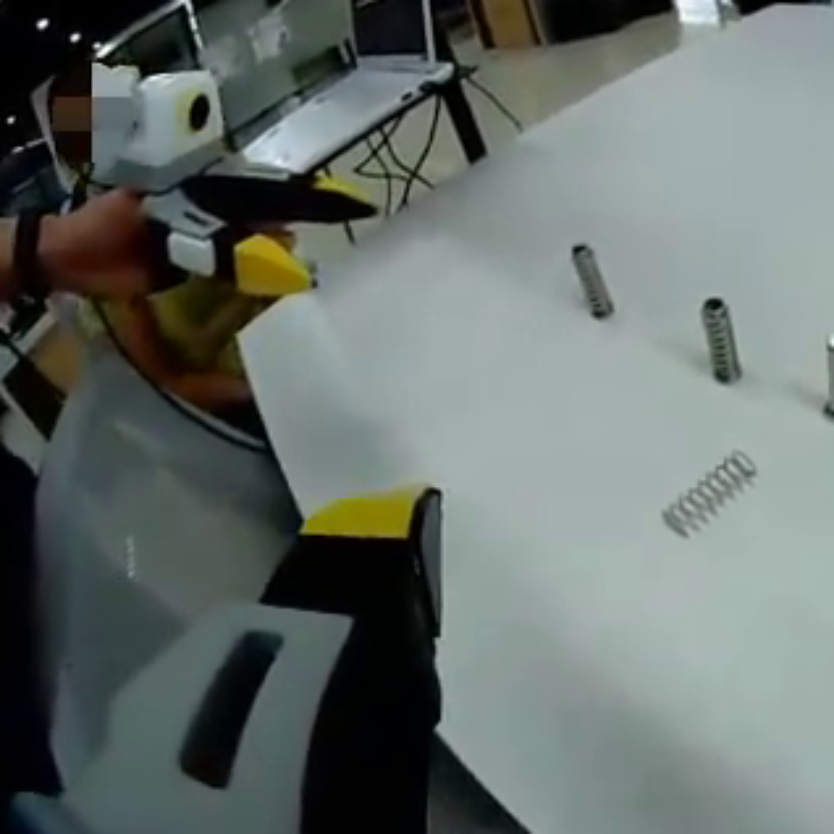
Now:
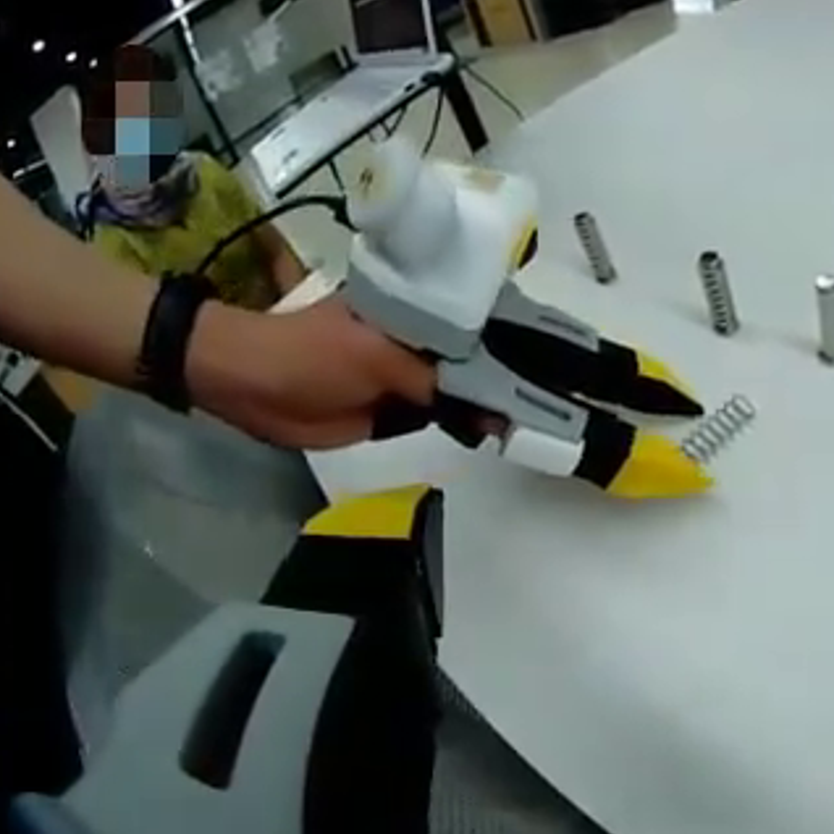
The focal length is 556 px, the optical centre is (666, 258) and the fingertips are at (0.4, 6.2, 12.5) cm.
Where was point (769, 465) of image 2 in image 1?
[767, 525]
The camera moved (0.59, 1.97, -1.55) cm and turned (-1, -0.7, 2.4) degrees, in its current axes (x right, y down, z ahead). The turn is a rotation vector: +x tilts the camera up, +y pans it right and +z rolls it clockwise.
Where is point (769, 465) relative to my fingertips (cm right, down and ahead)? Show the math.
In image 1: (767, 525)
Lens distortion: too large to triangulate
Depth ≈ 26.6 cm
Right of the camera ≈ 5.2 cm
Down from the camera ≈ 10.6 cm
Offset = (right, down, depth) - fingertips = (5.2, 10.6, 26.6) - (0.4, 6.2, 12.5) = (4.8, 4.4, 14.1) cm
Between the fingers? no
